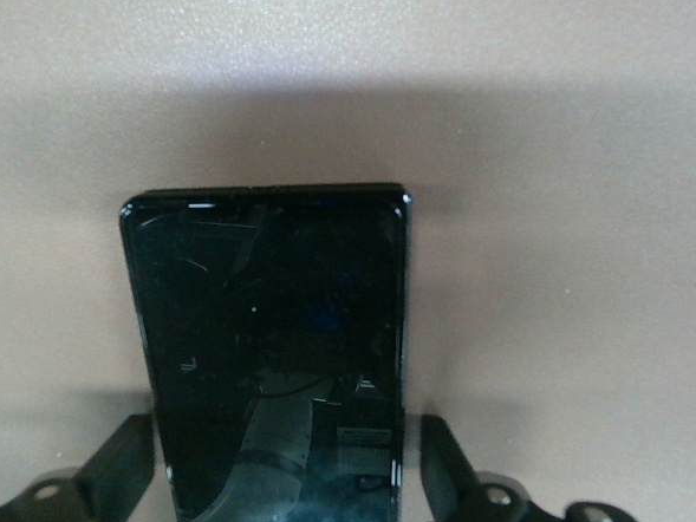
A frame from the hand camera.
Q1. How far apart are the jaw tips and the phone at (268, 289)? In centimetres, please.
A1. ~7 centimetres

